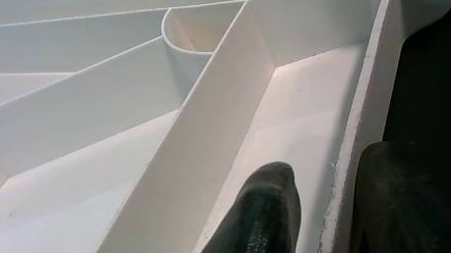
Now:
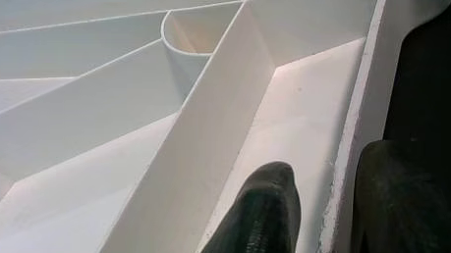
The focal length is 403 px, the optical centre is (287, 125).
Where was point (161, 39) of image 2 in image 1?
[161, 37]
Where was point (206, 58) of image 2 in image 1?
[207, 57]
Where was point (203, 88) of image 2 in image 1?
[204, 86]
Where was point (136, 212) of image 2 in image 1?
[135, 209]
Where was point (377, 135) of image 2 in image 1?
[378, 137]
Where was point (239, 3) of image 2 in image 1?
[240, 2]
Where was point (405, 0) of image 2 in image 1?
[407, 3]
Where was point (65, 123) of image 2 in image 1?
[62, 119]
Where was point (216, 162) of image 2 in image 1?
[216, 161]
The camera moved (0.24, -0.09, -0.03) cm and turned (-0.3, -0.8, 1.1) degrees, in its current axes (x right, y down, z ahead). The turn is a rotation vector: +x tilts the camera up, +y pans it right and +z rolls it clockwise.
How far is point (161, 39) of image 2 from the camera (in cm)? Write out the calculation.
In image 1: (161, 37)
Lens distortion: small
With the camera's turn undone = (161, 37) rotated by (0.3, 0.8, -1.1) degrees = (165, 38)
Disparity in x = 165 - 161 = 4 px, too small to triangulate
Depth by eye ≈ 18.4 cm
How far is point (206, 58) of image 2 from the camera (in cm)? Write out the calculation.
In image 1: (207, 57)
Lens distortion: small
With the camera's turn undone = (207, 57) rotated by (0.3, 0.8, -1.1) degrees = (211, 57)
Disparity in x = 211 - 206 = 5 px, too small to triangulate
Depth by eye ≈ 17.3 cm
